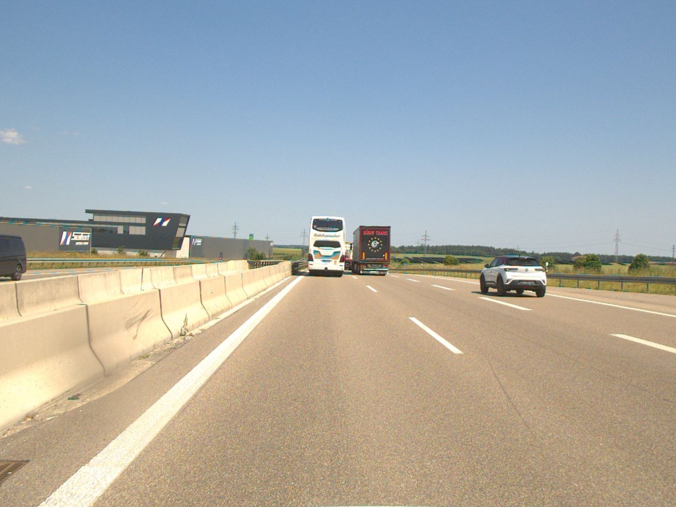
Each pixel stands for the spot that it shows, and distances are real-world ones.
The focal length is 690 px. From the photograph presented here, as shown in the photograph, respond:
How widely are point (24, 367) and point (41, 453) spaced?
4.91 feet

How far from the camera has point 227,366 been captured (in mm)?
9287

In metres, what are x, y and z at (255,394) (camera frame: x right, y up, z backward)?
(-0.89, -1.44, -7.46)

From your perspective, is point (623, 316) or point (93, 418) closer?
point (93, 418)

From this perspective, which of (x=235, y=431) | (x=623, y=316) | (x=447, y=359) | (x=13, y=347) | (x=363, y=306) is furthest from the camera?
(x=363, y=306)

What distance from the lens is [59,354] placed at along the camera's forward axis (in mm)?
7439

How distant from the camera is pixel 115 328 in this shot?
9336 mm

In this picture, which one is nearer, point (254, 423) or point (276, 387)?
point (254, 423)

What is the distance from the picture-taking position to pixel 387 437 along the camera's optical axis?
5.88 meters

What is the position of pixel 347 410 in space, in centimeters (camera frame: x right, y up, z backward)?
(9, -145, -673)

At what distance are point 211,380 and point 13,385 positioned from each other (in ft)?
8.07

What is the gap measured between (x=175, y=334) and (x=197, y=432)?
20.5ft

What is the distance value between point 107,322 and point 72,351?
1206 millimetres

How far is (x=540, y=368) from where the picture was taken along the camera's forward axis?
938cm

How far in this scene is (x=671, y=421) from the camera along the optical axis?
6.41m

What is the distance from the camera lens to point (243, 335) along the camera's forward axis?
12.7m

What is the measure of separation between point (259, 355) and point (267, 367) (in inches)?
37.1

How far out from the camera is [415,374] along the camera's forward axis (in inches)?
346

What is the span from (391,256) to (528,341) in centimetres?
4416

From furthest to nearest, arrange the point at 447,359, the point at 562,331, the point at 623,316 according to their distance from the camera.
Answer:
the point at 623,316 → the point at 562,331 → the point at 447,359

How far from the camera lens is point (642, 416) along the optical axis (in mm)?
6665

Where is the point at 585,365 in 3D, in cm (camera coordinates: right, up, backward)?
(348, -150, -974)

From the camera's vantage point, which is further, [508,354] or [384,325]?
[384,325]
